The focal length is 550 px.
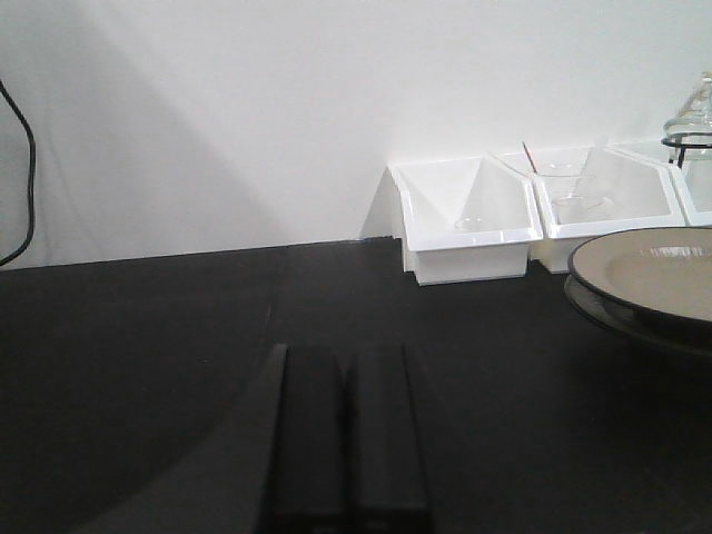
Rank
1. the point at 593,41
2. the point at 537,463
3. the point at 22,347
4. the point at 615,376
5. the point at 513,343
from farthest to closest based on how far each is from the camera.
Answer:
the point at 593,41
the point at 22,347
the point at 513,343
the point at 615,376
the point at 537,463

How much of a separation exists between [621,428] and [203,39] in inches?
26.92

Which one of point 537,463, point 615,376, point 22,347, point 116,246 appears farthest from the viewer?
point 116,246

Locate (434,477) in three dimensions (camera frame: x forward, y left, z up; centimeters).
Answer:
(7.6, -1.3, -3.2)

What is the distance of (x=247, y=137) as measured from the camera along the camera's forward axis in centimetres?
81.4

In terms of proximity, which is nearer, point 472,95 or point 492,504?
point 492,504

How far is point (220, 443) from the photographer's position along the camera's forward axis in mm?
82

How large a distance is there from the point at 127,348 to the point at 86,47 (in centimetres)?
44.8

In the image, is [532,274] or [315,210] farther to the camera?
[315,210]

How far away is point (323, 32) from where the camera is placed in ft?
2.523

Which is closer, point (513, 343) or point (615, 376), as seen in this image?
point (615, 376)

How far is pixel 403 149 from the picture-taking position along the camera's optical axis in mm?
822

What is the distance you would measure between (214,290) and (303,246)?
18.3 cm

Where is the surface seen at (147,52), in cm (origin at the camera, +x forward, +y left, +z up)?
(77.5, 27.3, 26.6)

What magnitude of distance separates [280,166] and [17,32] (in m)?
0.400

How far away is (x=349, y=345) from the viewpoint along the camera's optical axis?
54.0 centimetres

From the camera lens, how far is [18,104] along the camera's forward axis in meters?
0.790

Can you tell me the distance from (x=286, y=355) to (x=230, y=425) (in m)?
0.024

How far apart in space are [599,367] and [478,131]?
440 mm

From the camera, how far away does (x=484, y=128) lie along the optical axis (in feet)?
2.670

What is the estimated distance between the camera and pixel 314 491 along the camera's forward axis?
0.250ft

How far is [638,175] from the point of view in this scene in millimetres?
685

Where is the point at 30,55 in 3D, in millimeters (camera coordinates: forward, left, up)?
(773, 434, 262)
